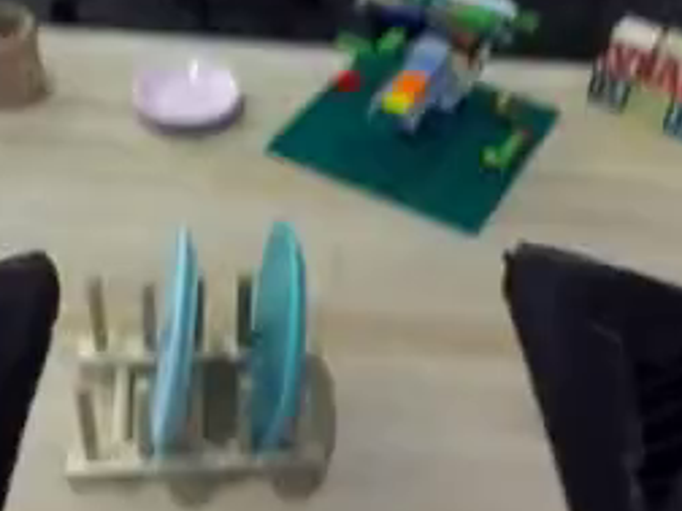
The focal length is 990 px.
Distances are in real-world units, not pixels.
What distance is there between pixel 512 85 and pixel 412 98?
0.538 feet

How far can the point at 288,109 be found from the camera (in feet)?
2.366

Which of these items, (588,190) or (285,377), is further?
(588,190)

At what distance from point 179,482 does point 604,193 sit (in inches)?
13.94

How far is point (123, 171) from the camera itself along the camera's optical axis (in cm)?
66.1

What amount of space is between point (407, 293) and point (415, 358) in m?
0.050

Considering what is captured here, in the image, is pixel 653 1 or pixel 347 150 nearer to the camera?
pixel 347 150

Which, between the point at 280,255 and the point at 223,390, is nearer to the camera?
the point at 280,255

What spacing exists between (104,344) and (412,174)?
0.251m

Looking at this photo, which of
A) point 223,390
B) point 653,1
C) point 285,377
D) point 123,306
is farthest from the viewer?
point 653,1

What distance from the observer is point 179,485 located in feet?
1.622

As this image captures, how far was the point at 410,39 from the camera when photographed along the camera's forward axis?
788 mm

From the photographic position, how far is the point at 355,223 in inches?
25.22

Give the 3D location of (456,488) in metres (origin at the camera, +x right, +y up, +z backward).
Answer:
(0.057, -0.116, -0.508)

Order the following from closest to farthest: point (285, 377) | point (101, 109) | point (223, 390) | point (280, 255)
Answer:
point (285, 377), point (280, 255), point (223, 390), point (101, 109)

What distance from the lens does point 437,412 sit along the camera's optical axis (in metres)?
0.541

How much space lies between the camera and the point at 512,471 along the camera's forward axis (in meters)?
0.519

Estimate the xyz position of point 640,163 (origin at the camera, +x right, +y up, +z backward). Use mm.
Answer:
(208, 65, -706)

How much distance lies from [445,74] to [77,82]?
0.278 meters

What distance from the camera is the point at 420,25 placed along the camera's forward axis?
2.347 ft

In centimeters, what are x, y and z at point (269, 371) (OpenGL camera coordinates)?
(-3.4, -5.5, -46.9)

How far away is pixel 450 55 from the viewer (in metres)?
0.653

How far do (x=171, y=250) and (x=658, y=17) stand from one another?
2.155 metres
